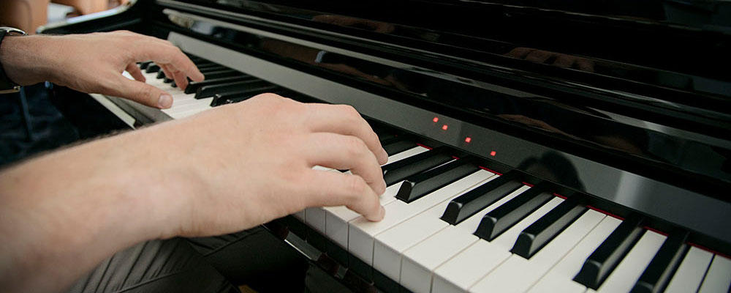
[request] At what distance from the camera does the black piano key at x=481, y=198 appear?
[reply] 421 millimeters.
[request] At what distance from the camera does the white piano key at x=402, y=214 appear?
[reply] 407 millimeters.
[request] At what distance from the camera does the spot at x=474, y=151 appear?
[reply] 477 millimeters.
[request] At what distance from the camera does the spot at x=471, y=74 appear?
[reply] 498 millimeters.
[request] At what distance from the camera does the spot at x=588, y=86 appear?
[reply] 423 millimeters.
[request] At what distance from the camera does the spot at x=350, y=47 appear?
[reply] 614 millimeters.
